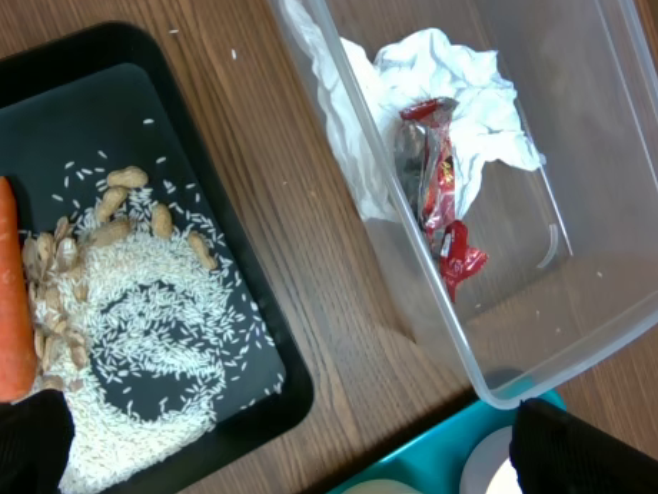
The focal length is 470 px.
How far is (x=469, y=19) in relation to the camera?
374mm

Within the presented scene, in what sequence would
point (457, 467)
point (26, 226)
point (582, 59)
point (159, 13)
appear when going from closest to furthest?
1. point (26, 226)
2. point (159, 13)
3. point (582, 59)
4. point (457, 467)

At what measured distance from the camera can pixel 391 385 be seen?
1.198 feet

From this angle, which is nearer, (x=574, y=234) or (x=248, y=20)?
(x=248, y=20)

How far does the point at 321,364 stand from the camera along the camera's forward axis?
34.7 cm

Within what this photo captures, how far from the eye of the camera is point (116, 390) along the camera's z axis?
0.299 metres

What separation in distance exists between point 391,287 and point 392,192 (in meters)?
0.121

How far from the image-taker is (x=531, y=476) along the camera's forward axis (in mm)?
91

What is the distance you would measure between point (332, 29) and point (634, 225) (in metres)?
0.262

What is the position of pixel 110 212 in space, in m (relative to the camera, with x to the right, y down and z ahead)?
(-0.142, -0.022, 0.291)

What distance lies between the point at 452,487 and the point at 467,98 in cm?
30.4

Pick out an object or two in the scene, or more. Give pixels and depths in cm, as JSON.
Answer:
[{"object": "carrot", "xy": [3, 295], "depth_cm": 25.8}, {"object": "red wrapper", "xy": [438, 181], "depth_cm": 31.2}]

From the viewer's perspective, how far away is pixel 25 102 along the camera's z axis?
0.278 metres

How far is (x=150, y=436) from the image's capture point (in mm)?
306

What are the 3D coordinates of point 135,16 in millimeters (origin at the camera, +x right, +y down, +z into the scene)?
(-129, -153, 299)

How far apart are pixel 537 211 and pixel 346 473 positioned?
26.2 cm

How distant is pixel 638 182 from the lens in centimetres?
33.4

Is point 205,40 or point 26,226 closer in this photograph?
point 26,226
